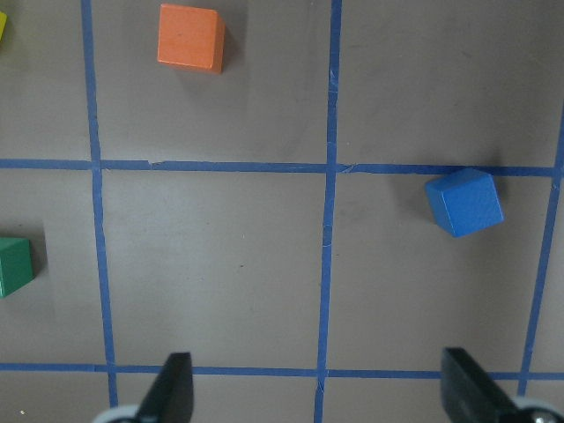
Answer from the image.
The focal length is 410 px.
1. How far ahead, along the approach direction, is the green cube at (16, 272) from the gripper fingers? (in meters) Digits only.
0.260
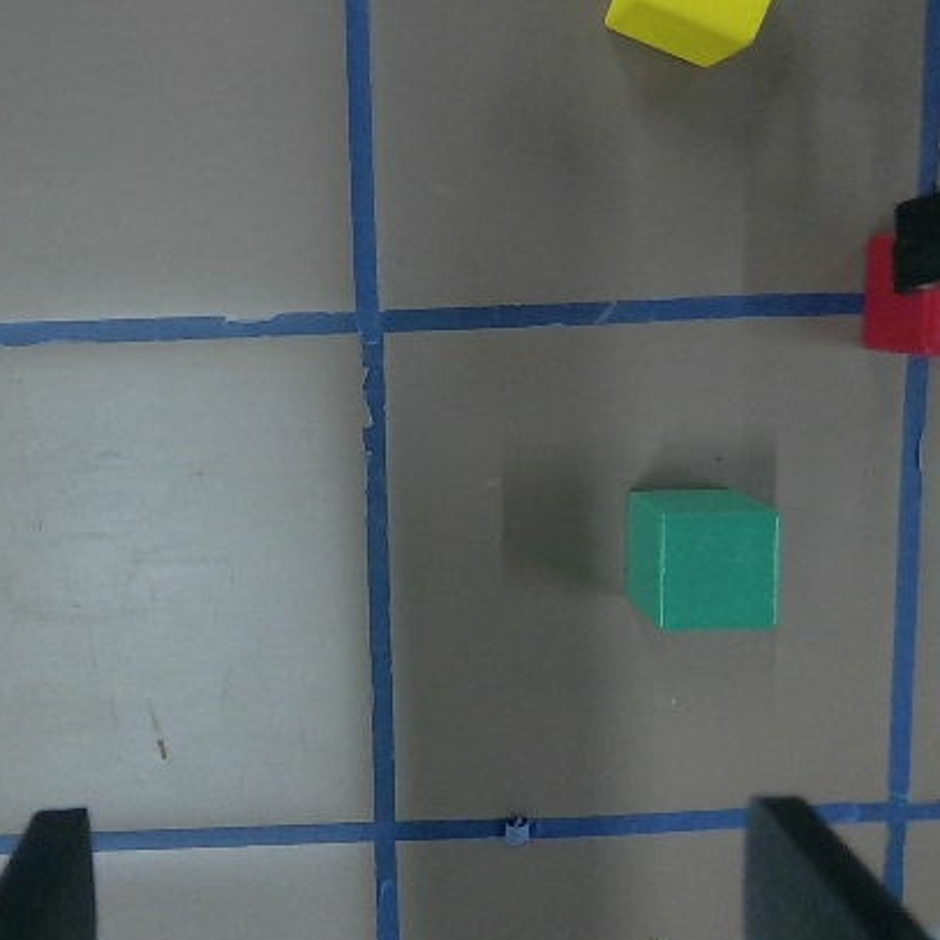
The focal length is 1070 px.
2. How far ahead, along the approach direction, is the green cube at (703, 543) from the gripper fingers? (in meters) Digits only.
0.273
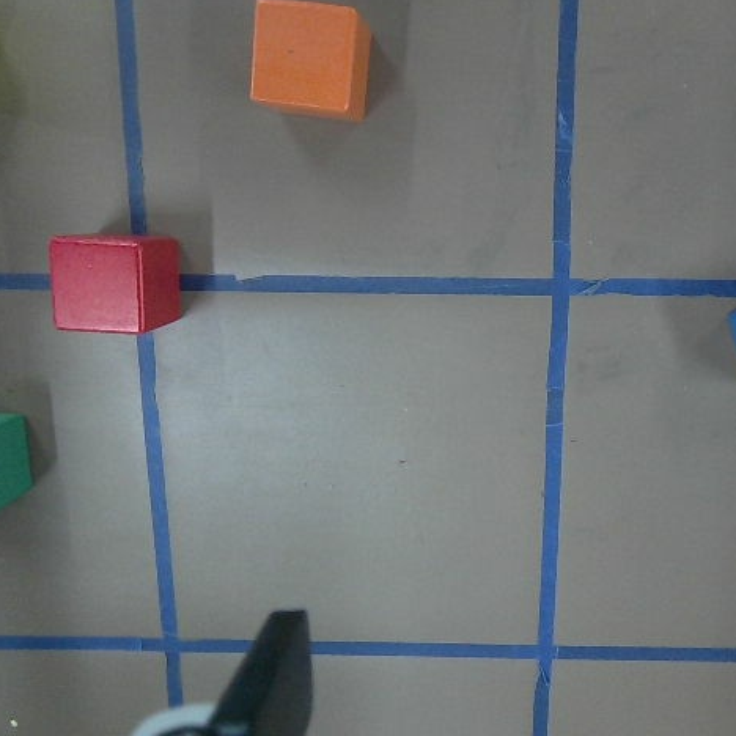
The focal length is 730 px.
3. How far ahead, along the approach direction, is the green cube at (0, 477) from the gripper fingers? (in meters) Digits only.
0.261
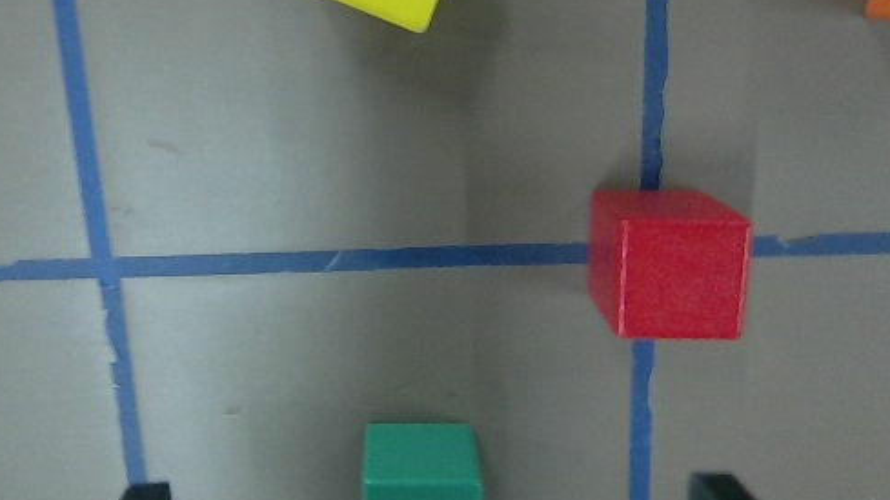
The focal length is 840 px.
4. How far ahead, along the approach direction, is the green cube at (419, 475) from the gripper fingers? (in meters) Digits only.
0.182
